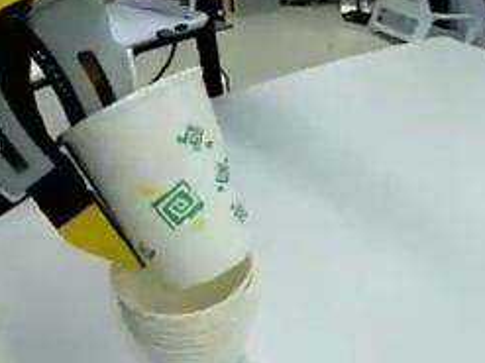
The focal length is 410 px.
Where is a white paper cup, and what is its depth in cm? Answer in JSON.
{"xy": [193, 328], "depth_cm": 18.9}
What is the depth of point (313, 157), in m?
0.489
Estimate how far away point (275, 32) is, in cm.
377.1
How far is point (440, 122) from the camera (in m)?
0.525
